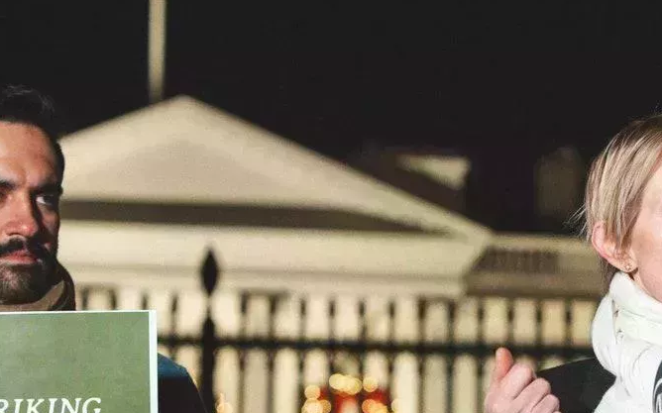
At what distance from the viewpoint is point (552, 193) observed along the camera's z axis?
2661cm

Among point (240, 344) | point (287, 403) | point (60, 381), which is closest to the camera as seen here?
point (60, 381)

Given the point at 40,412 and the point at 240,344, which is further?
the point at 240,344

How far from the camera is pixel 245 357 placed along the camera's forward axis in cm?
1131

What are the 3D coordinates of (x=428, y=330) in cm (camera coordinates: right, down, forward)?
(124, 158, 2272)

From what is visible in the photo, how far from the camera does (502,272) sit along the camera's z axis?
2420 cm

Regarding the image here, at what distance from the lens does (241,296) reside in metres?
11.7

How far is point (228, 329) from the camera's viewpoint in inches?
933

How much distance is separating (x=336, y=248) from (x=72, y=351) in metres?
21.0

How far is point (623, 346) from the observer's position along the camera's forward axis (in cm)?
318

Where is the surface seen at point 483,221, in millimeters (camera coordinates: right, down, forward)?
(2240, 216, 26299)

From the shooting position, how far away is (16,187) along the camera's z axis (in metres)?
3.37

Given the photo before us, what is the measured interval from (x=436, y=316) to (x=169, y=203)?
4214 mm

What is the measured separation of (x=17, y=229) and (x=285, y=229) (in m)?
20.9

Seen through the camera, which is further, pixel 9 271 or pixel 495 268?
pixel 495 268

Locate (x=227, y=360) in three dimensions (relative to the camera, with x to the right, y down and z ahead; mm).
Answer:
(-1243, 1849, 21602)

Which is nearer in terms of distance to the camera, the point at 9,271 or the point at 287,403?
the point at 9,271

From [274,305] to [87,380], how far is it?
9461 mm

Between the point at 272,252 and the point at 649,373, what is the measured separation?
69.7 ft

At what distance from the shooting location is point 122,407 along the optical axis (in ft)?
10.5

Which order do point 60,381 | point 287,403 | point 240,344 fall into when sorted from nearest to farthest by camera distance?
point 60,381, point 240,344, point 287,403

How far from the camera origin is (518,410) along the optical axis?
2.81 meters

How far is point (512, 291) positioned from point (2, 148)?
20778 millimetres
